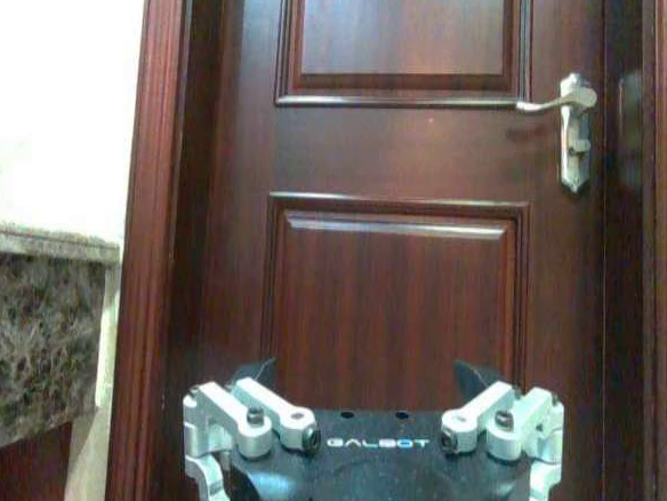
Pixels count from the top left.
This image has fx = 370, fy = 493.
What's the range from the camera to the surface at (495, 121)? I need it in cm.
62 centimetres
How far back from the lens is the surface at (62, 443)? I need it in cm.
58 centimetres
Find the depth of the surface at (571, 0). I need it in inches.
24 inches
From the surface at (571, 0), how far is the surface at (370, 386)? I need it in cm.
59 centimetres
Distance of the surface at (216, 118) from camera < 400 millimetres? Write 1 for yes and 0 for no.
0
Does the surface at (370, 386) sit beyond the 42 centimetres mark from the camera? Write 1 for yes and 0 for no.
1
